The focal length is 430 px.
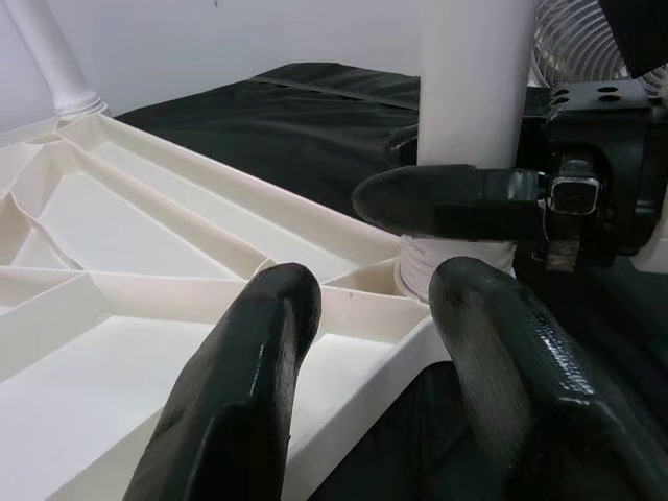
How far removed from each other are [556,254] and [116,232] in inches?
9.62

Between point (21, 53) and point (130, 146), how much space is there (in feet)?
0.459

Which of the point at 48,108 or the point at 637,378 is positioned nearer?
the point at 637,378

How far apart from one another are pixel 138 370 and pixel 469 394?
0.144 metres

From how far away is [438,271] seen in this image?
0.098 meters

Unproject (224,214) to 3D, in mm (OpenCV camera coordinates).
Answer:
(-71, -22, 272)

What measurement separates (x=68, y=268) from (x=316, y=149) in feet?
0.666

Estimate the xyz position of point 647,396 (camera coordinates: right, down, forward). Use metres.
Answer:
(0.116, 0.055, 0.159)

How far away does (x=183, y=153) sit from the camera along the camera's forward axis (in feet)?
1.011

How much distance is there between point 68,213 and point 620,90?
0.315 meters

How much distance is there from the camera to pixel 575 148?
4.93 inches

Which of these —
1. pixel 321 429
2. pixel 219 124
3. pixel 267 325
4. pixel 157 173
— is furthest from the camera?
pixel 219 124

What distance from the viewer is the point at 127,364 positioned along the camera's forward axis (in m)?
0.178

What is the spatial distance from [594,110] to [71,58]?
42.8cm

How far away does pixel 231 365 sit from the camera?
6.2cm

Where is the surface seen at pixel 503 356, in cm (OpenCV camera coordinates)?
(2.5, 1.6, 6.5)

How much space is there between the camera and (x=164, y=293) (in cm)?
18.9

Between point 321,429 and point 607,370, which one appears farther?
point 607,370

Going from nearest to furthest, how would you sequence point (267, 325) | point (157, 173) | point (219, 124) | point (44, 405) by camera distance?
point (267, 325) → point (44, 405) → point (157, 173) → point (219, 124)

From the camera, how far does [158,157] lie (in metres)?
0.335

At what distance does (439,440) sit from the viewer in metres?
0.144

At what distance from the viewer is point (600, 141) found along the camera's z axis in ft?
0.396

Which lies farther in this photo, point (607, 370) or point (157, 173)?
point (157, 173)
